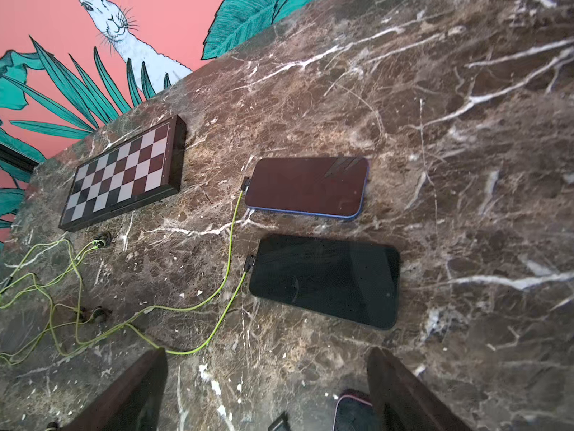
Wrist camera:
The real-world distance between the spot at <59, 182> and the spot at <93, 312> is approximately 42.5 centimeters.
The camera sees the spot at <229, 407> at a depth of 23.3 centimeters.
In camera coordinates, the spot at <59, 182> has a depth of 55.6 centimeters.
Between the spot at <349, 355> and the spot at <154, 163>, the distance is 37.8 centimeters.
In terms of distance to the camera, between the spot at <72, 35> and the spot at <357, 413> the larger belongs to the spot at <72, 35>.
